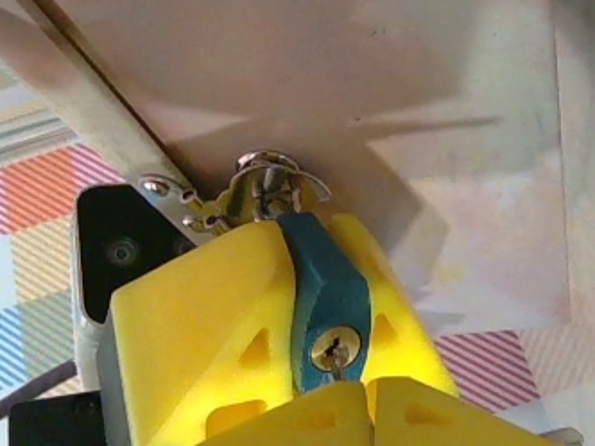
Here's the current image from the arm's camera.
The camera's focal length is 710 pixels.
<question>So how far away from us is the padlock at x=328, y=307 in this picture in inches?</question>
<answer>About 4.2 inches.</answer>
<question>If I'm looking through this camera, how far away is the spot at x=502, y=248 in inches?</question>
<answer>Maybe 6.5 inches.</answer>
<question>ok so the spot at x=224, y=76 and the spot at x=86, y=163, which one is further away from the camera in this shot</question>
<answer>I'd go with the spot at x=86, y=163.</answer>
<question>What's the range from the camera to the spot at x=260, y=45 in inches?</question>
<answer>Depth: 4.1 inches.</answer>
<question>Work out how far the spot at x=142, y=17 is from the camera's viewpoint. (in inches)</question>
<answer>Its depth is about 3.9 inches.</answer>
